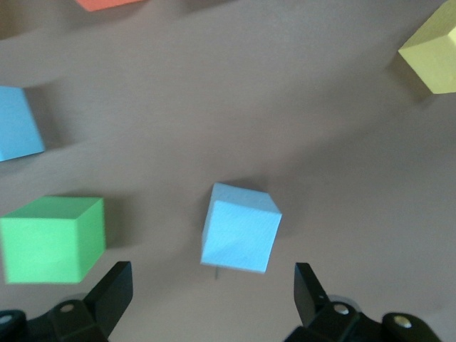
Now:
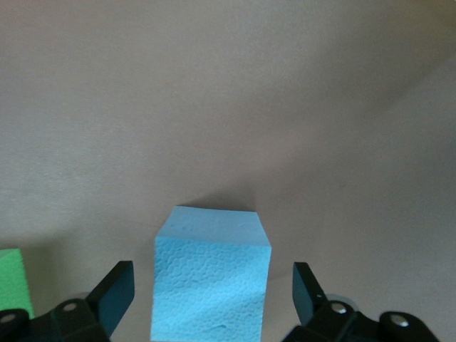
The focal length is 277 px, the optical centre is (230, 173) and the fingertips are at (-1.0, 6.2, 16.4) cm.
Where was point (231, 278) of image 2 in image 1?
[255, 230]
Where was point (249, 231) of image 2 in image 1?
[267, 204]
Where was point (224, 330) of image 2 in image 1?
[246, 261]
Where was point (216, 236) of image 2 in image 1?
[248, 204]
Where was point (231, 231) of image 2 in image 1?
[256, 203]
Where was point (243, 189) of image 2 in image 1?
[260, 175]
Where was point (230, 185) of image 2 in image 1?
[252, 170]
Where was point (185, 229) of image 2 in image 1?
[229, 198]
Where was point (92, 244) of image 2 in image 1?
[153, 200]
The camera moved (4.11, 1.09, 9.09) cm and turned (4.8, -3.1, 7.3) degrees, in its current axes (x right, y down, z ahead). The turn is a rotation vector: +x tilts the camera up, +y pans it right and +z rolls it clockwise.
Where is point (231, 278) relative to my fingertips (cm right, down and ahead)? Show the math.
Same point in image 1: (255, 230)
Lens distortion: small
With the camera's turn undone = (255, 230) rotated by (-4.8, 3.1, -7.3) degrees = (280, 250)
Disparity in x = 280 − 231 = 49 px
Pixels from centre = 280 − 230 = 50 px
Depth = (focal length × move right − pixels from centre × move ahead) / disparity = (277 × 4.11 − 50 × 9.09) / 49 = (1138.47 − 454.5) / 49 = 683.97 / 49 = 14.0 cm
Right of the camera = (x − centre x) × depth / focal length = (231 − 230) × 14.0 / 277 = 0.1 cm
Down from the camera = (y − centre y) × depth / focal length = (278 − 173) × 14.0 / 277 = 5.3 cm
Offset = (right, down, depth) − fingertips = (0.1, 5.3, 14.0) − (-1.0, 6.2, 16.4) = (1.1, -0.9, -2.4) cm
Between the fingers? maybe
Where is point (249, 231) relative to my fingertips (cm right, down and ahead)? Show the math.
Same point in image 1: (267, 204)
Lens distortion: small
With the camera's turn undone = (267, 204) rotated by (-4.8, 3.1, -7.3) degrees = (288, 222)
Disparity in x = 288 − 249 = 39 px
Pixels from centre = 288 − 230 = 58 px
Depth = (focal length × move right − pixels from centre × move ahead) / disparity = (277 × 4.11 − 58 × 9.09) / 39 = (1138.47 − 527.22) / 39 = 611.25 / 39 = 15.7 cm
Right of the camera = (x − centre x) × depth / focal length = (249 − 230) × 15.7 / 277 = 1.1 cm
Down from the camera = (y − centre y) × depth / focal length = (231 − 173) × 15.7 / 277 = 3.3 cm
Offset = (right, down, depth) − fingertips = (1.1, 3.3, 15.7) − (-1.0, 6.2, 16.4) = (2.1, -2.9, -0.7) cm
Between the fingers? no
